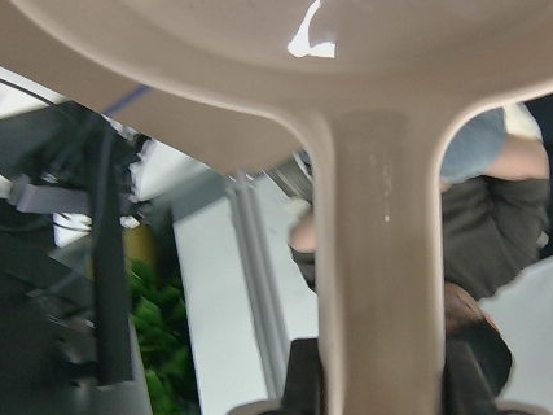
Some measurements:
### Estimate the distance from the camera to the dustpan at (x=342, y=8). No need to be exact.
209 mm.

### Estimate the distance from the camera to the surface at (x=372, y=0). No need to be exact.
207 mm.

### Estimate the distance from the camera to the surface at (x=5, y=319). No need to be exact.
711 mm.

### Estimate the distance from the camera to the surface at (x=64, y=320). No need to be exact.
786 mm.

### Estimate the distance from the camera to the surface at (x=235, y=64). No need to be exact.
202 mm.

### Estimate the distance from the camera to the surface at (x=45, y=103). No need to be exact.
695 mm.

